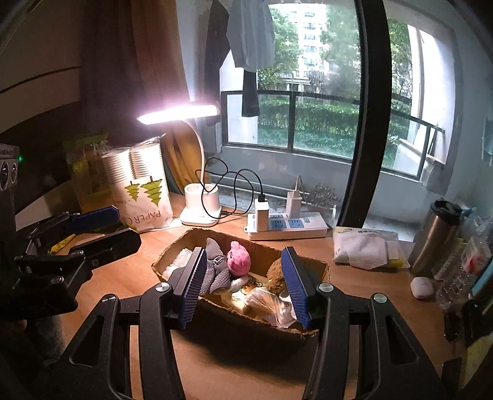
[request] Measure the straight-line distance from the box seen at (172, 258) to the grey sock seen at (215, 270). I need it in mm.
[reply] 86 millimetres
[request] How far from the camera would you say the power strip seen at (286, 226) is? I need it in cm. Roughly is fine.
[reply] 42 centimetres
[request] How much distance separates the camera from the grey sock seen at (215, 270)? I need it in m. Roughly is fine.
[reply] 0.29 metres
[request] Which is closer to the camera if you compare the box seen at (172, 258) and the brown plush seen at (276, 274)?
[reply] the brown plush
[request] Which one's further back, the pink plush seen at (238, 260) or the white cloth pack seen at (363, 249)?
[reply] the white cloth pack
